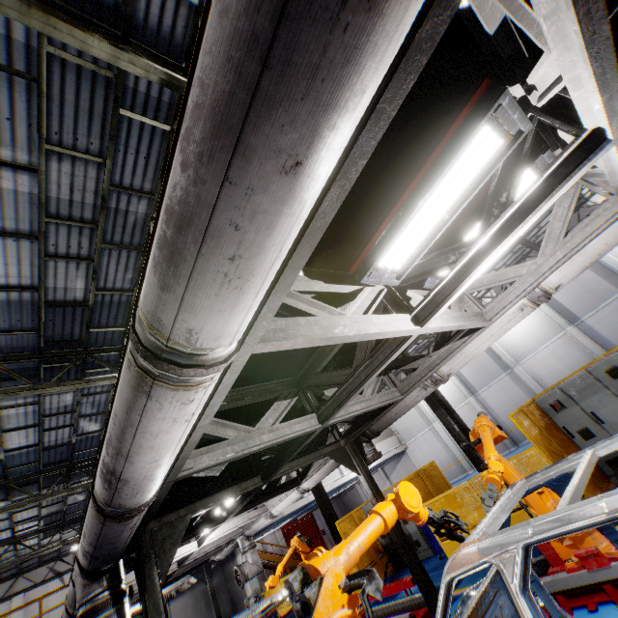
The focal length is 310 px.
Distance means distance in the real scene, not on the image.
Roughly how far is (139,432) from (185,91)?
2.60 meters

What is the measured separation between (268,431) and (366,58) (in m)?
3.71

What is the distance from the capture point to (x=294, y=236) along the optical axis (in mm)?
1172

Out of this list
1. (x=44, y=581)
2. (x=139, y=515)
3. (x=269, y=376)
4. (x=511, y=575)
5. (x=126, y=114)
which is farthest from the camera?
(x=44, y=581)

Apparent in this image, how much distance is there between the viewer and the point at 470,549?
2.16m

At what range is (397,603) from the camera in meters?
7.18

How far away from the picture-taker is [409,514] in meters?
2.65

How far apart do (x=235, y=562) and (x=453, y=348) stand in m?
19.5

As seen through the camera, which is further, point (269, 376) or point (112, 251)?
point (112, 251)

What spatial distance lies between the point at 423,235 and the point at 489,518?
2534 mm

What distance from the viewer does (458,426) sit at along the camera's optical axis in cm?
918

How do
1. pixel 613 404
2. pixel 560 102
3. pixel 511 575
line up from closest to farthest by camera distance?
1. pixel 511 575
2. pixel 560 102
3. pixel 613 404

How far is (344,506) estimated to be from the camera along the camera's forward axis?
33562 mm

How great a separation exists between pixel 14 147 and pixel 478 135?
680 cm

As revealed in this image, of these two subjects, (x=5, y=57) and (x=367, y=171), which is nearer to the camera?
(x=367, y=171)

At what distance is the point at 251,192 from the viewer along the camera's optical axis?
92cm

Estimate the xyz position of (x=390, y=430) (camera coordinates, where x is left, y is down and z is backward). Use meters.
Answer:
(-7.69, 11.42, -29.12)

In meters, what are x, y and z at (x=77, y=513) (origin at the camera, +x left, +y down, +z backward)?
(12.92, 11.41, -17.27)

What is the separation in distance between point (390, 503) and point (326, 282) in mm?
1932

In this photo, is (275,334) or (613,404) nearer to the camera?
(275,334)

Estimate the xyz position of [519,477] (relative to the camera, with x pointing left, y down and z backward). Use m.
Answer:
(-3.11, 2.49, -4.57)

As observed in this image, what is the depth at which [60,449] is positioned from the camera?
11.9m

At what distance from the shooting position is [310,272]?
2836 millimetres
